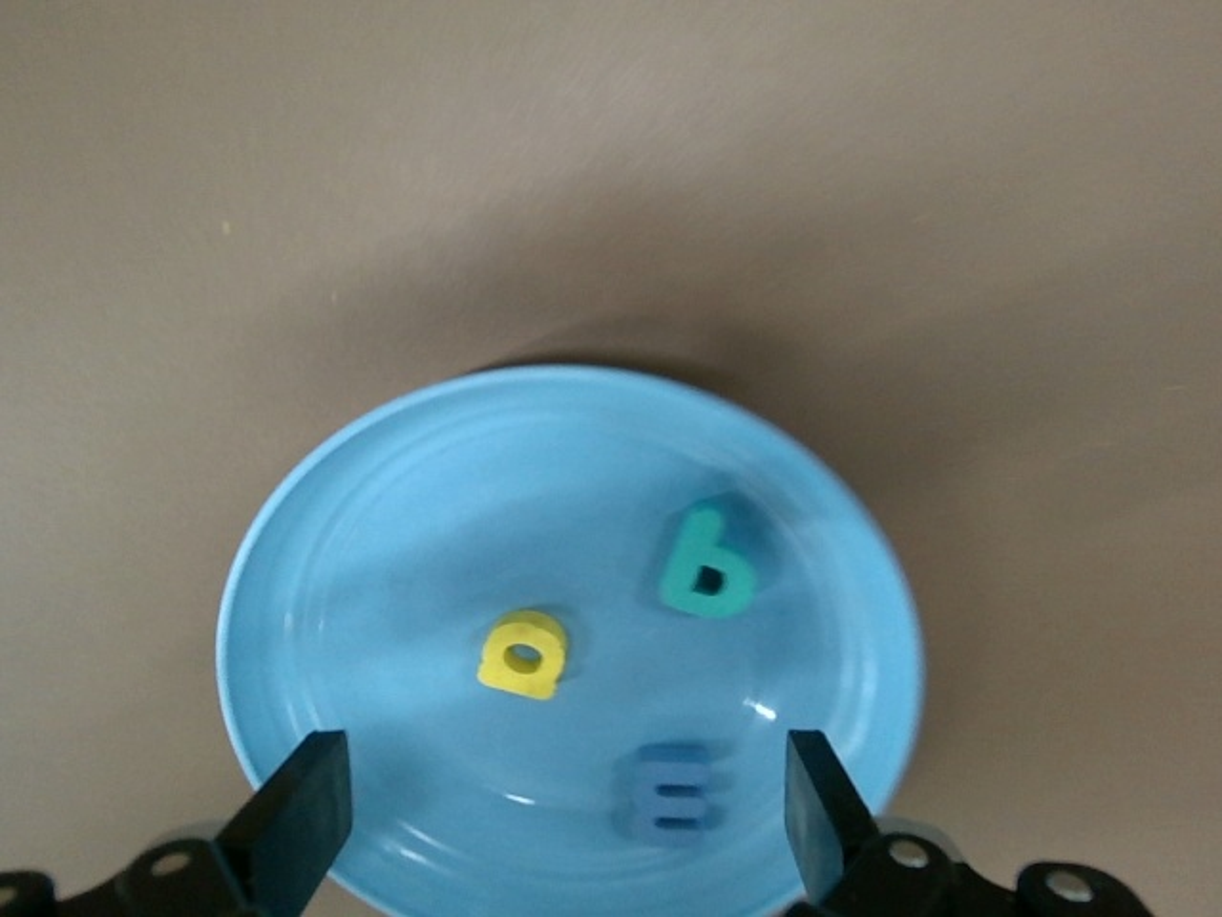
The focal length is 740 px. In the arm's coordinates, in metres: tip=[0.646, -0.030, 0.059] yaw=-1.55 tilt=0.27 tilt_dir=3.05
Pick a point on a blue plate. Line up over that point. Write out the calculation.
Blue plate: pixel (323, 553)
Where the gripper would land: (587, 605)
Gap right in the image ≈ -0.075 m
Gap up in the image ≈ 0.021 m
Image right, in the arm's axes = (cos(yaw), sin(yaw)) = (cos(-1.55), sin(-1.55)) = (0.021, -1.000)
Image up, in the arm's axes = (-sin(yaw), cos(yaw)) = (1.000, 0.021)
Move = gap right × image right + gap up × image up = -0.075 × (0.021, -1.000) + 0.021 × (1.000, 0.021) = (0.019, 0.075) m
New position = tip + move = (0.646, -0.030) + (0.019, 0.075) = (0.665, 0.045) m
Length of the move = √(0.019² + 0.075²) = 0.077 m
Lined up already (within 0.02 m)? 0.077 ≥ 0.02, so no
